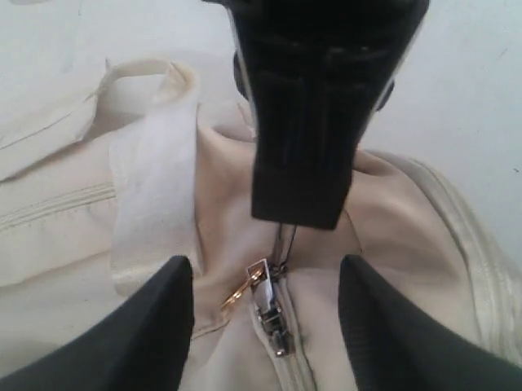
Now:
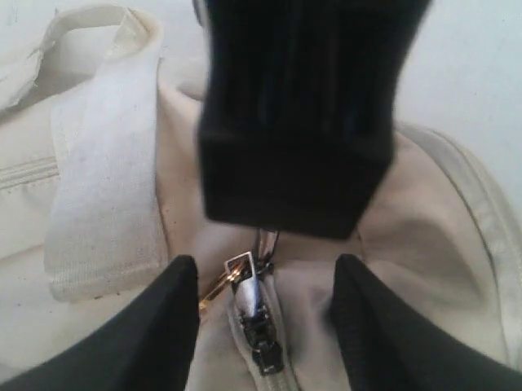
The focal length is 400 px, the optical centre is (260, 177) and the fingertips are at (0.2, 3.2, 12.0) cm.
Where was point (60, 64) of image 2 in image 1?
[111, 105]
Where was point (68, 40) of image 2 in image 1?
[118, 85]
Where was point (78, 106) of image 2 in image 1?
[132, 141]
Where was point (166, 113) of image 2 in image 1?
[204, 147]
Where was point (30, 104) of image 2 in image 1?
[90, 139]
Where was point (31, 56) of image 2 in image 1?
[88, 100]
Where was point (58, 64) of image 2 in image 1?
[109, 105]
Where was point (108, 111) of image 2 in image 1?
[157, 145]
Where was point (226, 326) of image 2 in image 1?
[248, 318]
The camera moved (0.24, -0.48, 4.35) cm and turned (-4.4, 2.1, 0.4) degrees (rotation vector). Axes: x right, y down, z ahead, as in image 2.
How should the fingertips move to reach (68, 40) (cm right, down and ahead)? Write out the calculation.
In image 1: (118, 85)
Lens distortion: small
Without the rotation = (118, 85) rotated by (4.4, -2.1, -0.4) degrees = (97, 52)
Shift in x = 97 - 68 = 29 px
Pixels from centre = 97 - 260 = -163 px
Depth = (focal length * move right - pixels from centre * move ahead) / shift = (400 * 0.24 - (-163) * 4.35) / 29 = (96 - (-709.05)) / 29 = 805.05 / 29 = 27.8 cm
Right of the camera ~ -13.1 cm
Down from the camera ~ -9.4 cm
Offset = (right, down, depth) - fingertips = (-13.1, -9.4, 27.8) - (0.2, 3.2, 12.0) = (-13.3, -12.6, 15.8) cm
If I closed now, would that point be between the fingertips? no
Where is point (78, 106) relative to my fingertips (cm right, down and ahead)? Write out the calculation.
In image 1: (132, 141)
Lens distortion: small
Without the rotation = (132, 141) rotated by (4.4, -2.1, -0.4) degrees = (114, 110)
Shift in x = 114 - 78 = 36 px
Pixels from centre = 114 - 260 = -146 px
Depth = (focal length * move right - pixels from centre * move ahead) / shift = (400 * 0.24 - (-146) * 4.35) / 36 = (96 - (-635.1)) / 36 = 731.1 / 36 = 20.3 cm
Right of the camera = (x - centre x) * depth / focal length = (78 - 260) * 20.3 / 400 = -9.2 cm
Down from the camera = (y - centre y) * depth / focal length = (106 - 177) * 20.3 / 400 = -3.6 cm
Offset = (right, down, depth) - fingertips = (-9.2, -3.6, 20.3) - (0.2, 3.2, 12.0) = (-9.4, -6.8, 8.3) cm
If I closed now, would that point be between the fingertips? no
